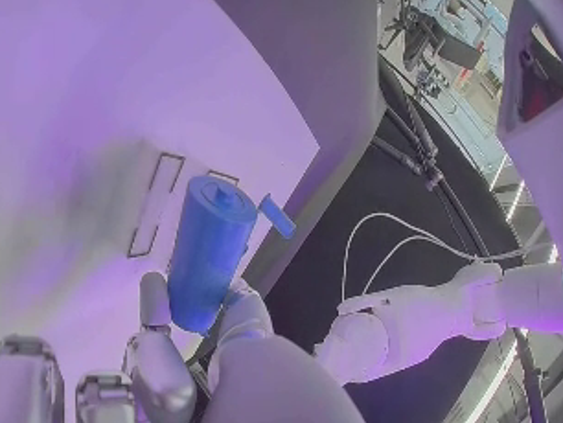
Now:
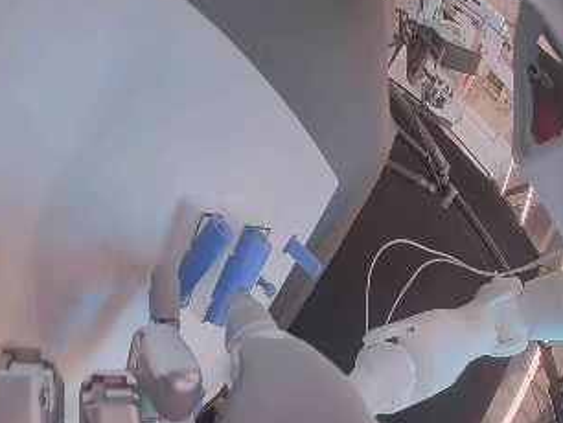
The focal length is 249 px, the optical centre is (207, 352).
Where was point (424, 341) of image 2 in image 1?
[398, 314]
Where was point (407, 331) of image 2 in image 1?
[382, 304]
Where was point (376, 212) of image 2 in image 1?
[358, 185]
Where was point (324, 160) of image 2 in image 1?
[304, 124]
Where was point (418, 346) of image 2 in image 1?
[393, 319]
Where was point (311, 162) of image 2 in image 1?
[290, 124]
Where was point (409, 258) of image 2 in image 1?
[389, 232]
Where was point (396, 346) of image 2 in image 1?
[370, 317]
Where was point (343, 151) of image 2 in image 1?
[325, 118]
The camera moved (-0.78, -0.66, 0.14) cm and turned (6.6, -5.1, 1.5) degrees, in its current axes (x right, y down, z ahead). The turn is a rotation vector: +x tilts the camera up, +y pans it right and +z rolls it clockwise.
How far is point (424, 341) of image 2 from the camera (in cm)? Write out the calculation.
Same point in image 1: (398, 314)
Lens distortion: too large to triangulate
Estimated depth ≈ 29.8 cm
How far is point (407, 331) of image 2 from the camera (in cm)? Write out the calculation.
Same point in image 1: (382, 304)
Lens distortion: too large to triangulate
Estimated depth ≈ 31.6 cm
